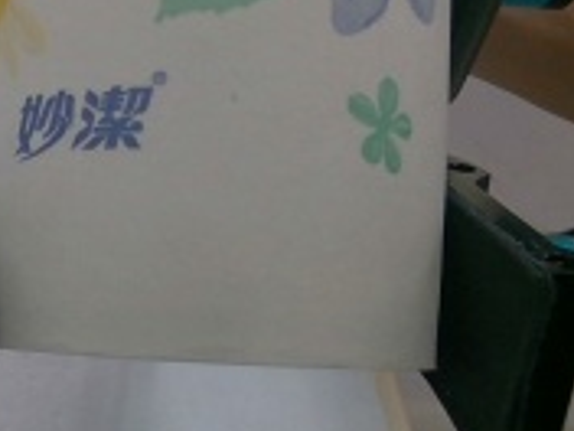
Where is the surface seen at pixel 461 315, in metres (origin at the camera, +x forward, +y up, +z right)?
(0.093, -0.012, 0.020)

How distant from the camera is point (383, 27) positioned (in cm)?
7.8

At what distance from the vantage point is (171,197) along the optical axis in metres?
0.074

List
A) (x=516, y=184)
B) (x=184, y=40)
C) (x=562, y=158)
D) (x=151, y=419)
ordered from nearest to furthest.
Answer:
(x=184, y=40) < (x=151, y=419) < (x=516, y=184) < (x=562, y=158)

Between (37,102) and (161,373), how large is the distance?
0.553ft

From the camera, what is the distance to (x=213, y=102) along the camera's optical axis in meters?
0.073

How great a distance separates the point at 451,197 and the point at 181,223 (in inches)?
1.48

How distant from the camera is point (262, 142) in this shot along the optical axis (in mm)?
75

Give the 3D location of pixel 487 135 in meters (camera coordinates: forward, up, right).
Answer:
(1.900, 0.201, 0.480)

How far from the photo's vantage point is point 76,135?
0.073 meters

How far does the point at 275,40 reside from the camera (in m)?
0.074

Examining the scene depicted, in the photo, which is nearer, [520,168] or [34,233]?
[34,233]

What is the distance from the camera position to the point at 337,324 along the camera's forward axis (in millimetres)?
79

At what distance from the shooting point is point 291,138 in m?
0.076

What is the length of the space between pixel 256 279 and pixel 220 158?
13mm

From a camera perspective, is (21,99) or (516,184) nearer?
(21,99)

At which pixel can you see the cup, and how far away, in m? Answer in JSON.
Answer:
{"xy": [203, 125], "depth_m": 0.074}
